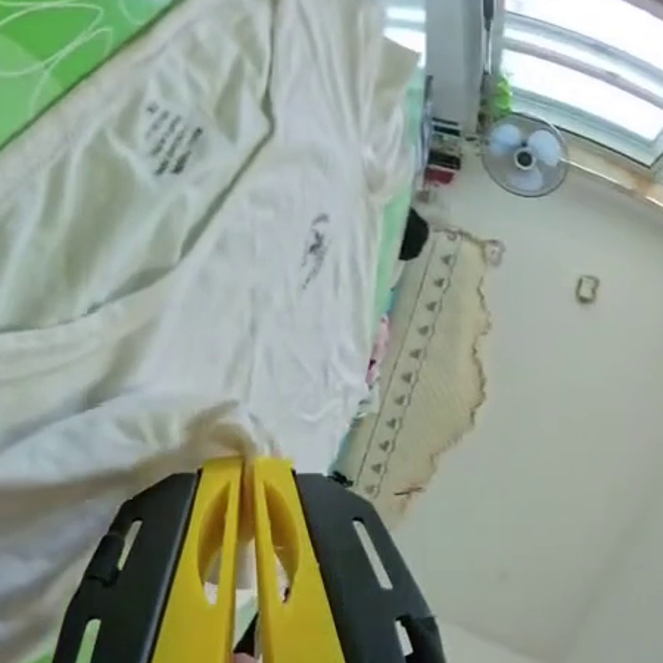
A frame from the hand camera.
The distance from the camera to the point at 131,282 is 7 in.
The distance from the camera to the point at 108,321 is 7 in.
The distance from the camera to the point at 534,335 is 126 in.
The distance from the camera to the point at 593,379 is 119 in.
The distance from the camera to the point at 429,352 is 130 in.
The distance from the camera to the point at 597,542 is 110 in.
